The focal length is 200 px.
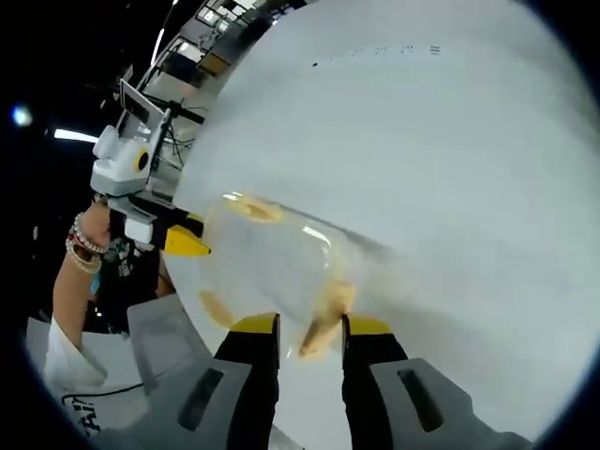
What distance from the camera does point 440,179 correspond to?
0.145 meters

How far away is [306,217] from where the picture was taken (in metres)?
0.224

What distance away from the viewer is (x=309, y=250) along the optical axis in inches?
8.43

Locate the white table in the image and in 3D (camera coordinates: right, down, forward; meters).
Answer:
(450, 169), at (0.128, -0.053, 0.139)

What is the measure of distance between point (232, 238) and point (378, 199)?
229 mm

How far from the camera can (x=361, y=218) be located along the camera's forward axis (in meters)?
0.185

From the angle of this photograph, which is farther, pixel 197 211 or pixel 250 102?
pixel 197 211

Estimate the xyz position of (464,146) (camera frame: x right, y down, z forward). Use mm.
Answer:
(147, -76, 131)

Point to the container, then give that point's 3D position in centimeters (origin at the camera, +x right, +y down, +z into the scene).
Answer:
[272,262], at (-4.4, 4.4, 24.3)

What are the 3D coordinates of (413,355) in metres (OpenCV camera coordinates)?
(0.093, 0.112, 0.129)

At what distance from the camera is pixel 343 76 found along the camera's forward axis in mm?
231

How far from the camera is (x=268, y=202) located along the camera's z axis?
0.266 meters

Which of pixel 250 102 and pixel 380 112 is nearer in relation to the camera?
pixel 380 112

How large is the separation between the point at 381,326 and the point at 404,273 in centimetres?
7.8

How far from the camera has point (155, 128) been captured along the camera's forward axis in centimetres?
52.3

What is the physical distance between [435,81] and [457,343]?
275 mm

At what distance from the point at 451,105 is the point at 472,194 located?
0.338 ft

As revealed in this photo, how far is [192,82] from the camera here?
12.050 ft

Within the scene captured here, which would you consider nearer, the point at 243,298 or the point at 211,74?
the point at 243,298
